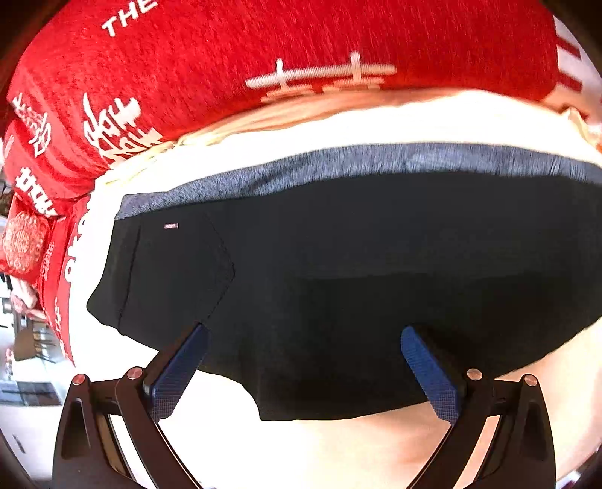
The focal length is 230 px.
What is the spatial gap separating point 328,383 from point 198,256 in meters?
0.16

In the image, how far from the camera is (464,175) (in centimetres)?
14.3

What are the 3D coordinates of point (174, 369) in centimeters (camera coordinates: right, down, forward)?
(-5.1, 4.5, 7.2)

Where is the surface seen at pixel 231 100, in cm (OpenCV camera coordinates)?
(-8.3, -17.7, 21.4)

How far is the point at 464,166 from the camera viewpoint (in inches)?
5.73

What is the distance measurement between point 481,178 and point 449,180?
0.03 meters

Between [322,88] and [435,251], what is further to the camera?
[322,88]

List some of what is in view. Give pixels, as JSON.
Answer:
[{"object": "red blanket", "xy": [301, 45]}]

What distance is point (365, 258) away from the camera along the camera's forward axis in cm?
15.0

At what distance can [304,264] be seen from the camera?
165 mm

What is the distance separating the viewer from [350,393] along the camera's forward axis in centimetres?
12.2

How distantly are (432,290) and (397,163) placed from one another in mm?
103

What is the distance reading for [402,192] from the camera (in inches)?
6.17

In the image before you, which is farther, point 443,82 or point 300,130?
point 300,130

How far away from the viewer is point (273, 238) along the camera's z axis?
0.18 m

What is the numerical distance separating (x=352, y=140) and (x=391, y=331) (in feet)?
0.60

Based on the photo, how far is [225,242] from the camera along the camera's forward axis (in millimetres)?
201

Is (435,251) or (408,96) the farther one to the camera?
(408,96)
